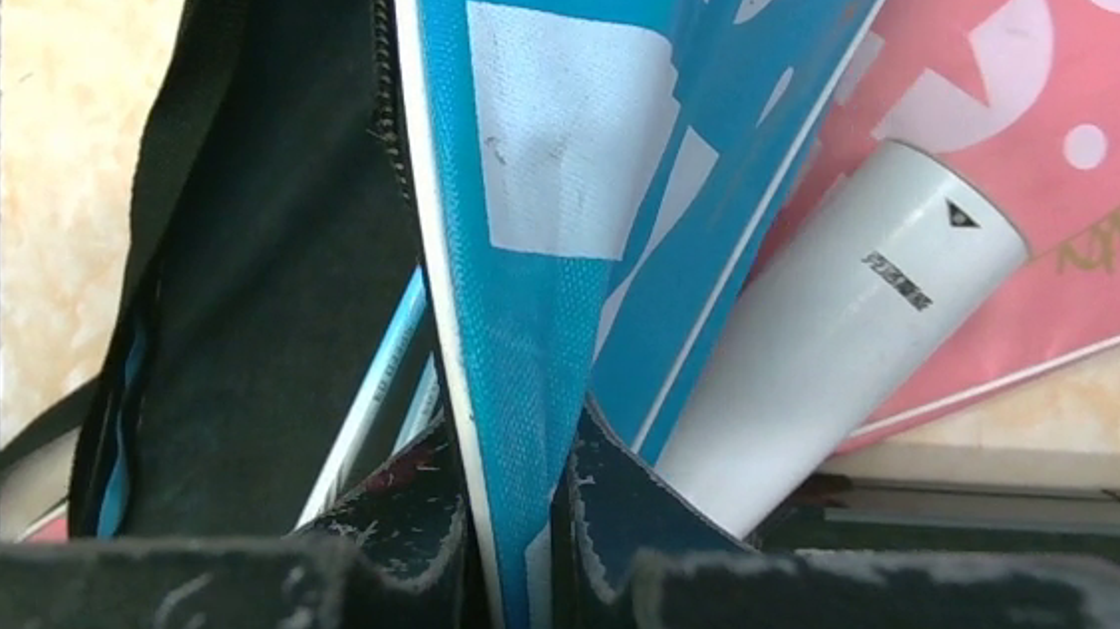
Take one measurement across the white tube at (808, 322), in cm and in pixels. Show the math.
Actual size ≈ 5.9 cm
Edge pixels: (763, 278), (885, 397)
Size in the image = sqrt((885 - 763)^2 + (397 - 278)^2) = 170 px
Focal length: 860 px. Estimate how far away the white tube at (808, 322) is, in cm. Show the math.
Depth = focal length * actual size / size in the image = 860 * 5.9 / 170 = 29.8 cm
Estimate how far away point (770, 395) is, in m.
0.300
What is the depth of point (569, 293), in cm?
9.6
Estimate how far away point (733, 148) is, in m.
0.163
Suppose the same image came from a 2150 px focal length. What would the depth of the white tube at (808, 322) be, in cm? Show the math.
Depth = focal length * actual size / size in the image = 2150 * 5.9 / 170 = 74.6 cm
